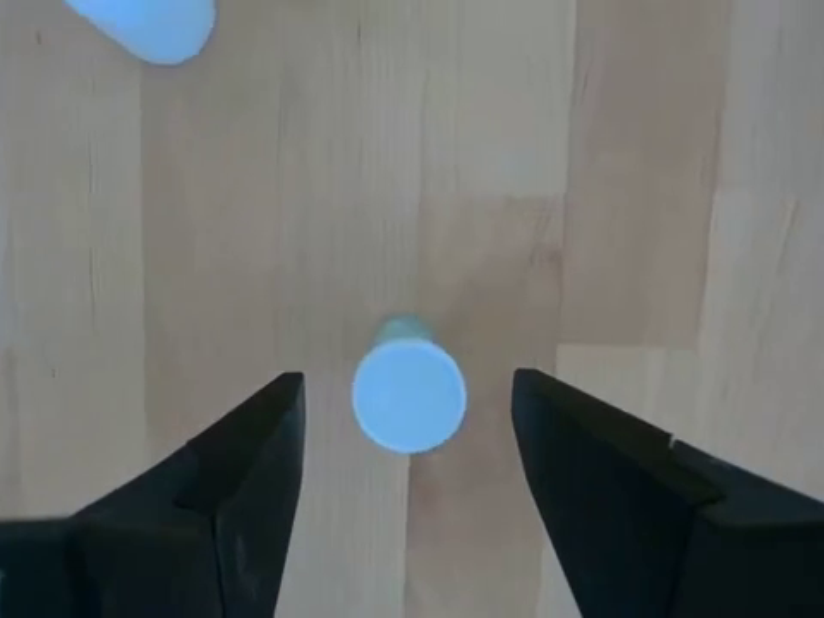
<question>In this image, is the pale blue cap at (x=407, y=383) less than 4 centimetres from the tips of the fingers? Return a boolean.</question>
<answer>True</answer>
